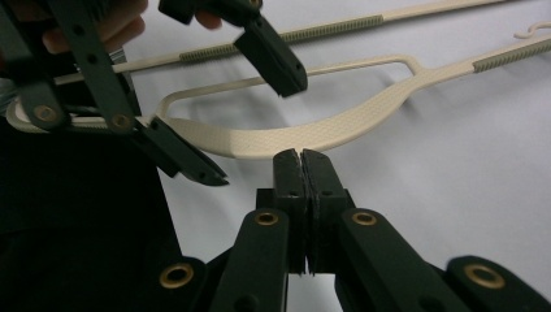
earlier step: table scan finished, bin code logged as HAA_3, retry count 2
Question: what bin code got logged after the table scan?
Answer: the bin code logged was HAA_3.

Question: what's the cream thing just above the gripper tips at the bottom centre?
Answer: a clothes hanger

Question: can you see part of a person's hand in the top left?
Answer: yes, some fingers are visible in the top left.

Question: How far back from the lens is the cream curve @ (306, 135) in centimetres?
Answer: 11.0 centimetres

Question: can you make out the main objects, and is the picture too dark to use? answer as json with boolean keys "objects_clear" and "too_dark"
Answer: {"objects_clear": true, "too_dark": false}

